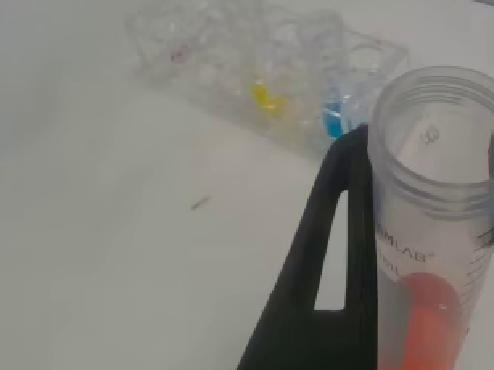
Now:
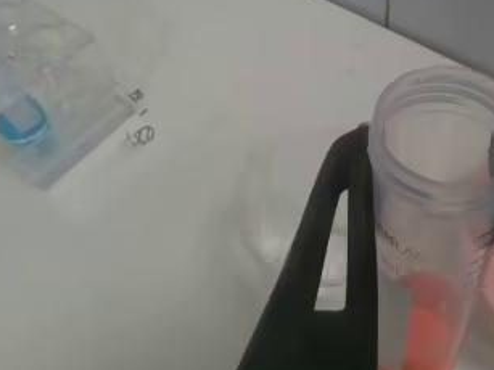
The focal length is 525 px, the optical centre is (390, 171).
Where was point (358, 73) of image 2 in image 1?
out of view
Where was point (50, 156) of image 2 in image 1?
hidden
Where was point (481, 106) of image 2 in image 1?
moved
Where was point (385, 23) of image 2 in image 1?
out of view
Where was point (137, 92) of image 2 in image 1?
hidden
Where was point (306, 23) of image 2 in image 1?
out of view
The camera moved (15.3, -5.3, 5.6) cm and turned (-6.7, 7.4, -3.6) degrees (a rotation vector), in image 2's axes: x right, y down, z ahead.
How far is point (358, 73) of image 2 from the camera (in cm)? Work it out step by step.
Same point in image 1: out of view, so can't triangulate
Depth ≈ 41.3 cm
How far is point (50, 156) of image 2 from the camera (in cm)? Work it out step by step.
Same point in image 1: hidden, so can't triangulate
Depth ≈ 35.1 cm
